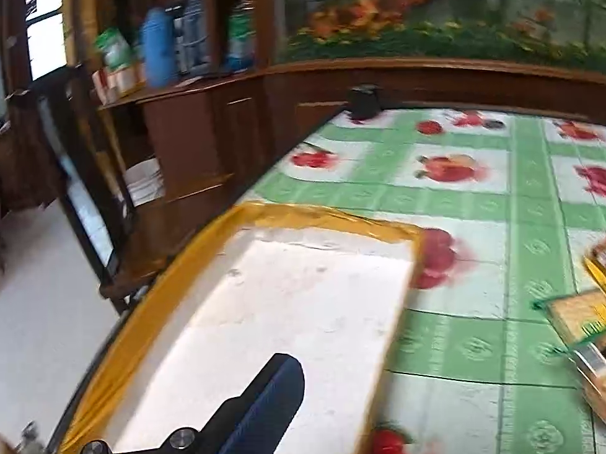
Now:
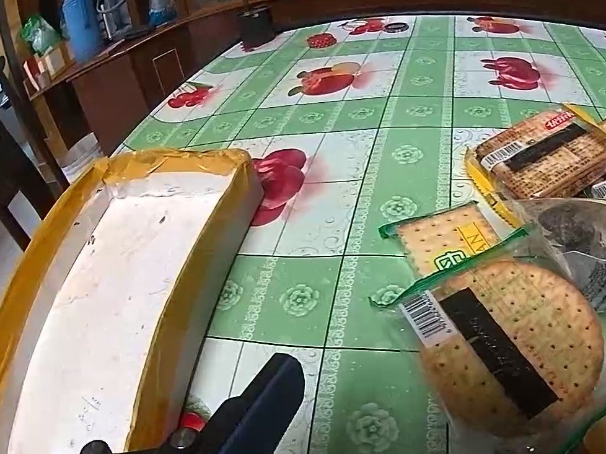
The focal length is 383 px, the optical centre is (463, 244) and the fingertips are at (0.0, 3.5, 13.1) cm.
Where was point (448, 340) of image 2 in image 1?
out of view
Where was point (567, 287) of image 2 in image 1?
out of view
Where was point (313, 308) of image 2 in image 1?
[488, 356]
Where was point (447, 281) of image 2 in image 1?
[601, 338]
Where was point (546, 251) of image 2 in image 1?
out of view
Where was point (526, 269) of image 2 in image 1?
out of view
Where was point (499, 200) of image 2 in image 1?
out of view
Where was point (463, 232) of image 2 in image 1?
[596, 308]
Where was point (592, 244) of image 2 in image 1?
out of view
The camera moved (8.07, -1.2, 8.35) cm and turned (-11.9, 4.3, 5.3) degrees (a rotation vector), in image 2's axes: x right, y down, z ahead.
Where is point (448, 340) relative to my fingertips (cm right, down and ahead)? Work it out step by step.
Same point in image 1: out of view, so can't triangulate
Estimated depth: about 14.2 cm
Right of the camera = (x - centre x) * depth / focal length = (448 - 463) * 14.2 / 383 = -0.6 cm
Down from the camera = (y - centre y) * depth / focal length = (340 - 244) * 14.2 / 383 = 3.6 cm
Offset = (right, down, depth) - fingertips = (-0.6, 3.6, 14.2) - (0.0, 3.5, 13.1) = (-0.6, 0.1, 1.1) cm
Between the fingers? maybe
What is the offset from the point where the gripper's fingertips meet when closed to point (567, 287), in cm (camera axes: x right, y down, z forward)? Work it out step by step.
Same point in image 1: out of view, so can't triangulate
Estimated depth: about 16.1 cm
Right of the camera: about 4.5 cm
Down from the camera: about 1.9 cm
Offset = (right, down, depth) - fingertips = (4.5, 1.9, 16.1) - (0.0, 3.5, 13.1) = (4.5, -1.6, 3.0) cm
Between the fingers? no
